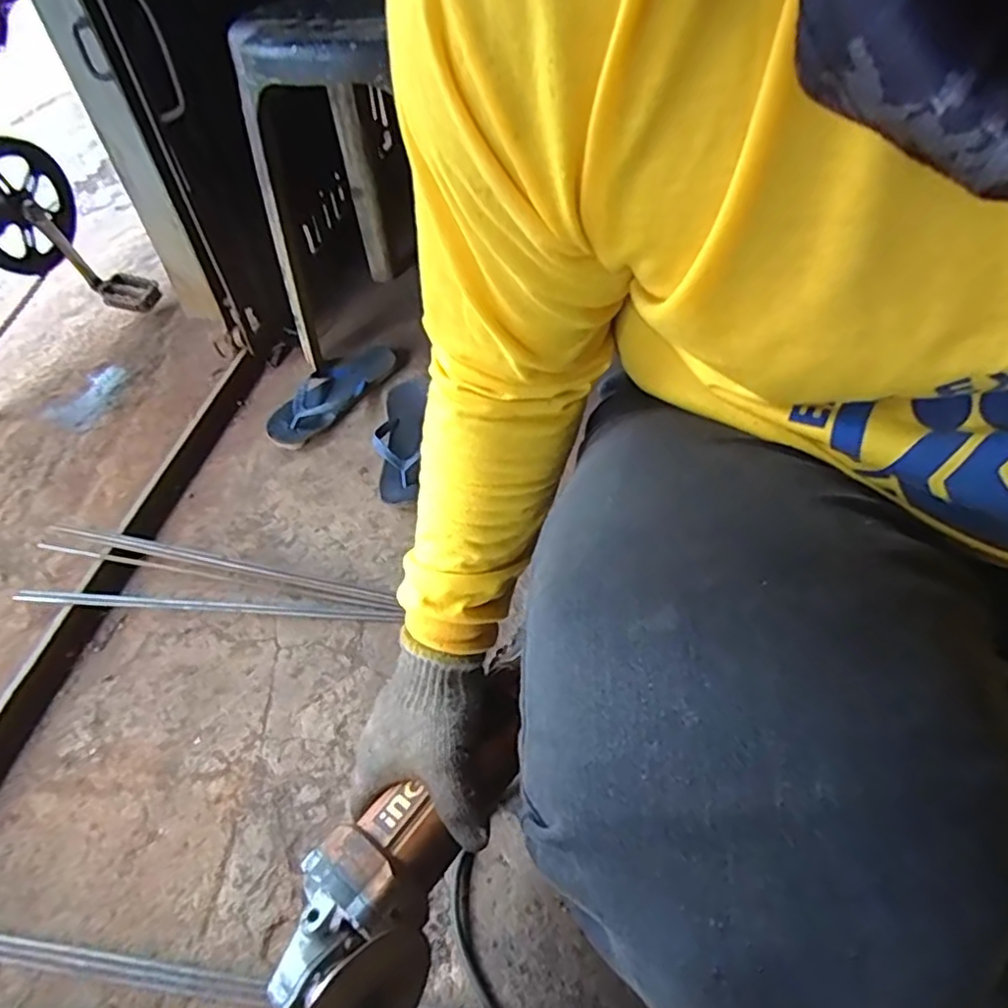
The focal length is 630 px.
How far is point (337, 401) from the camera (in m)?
0.93
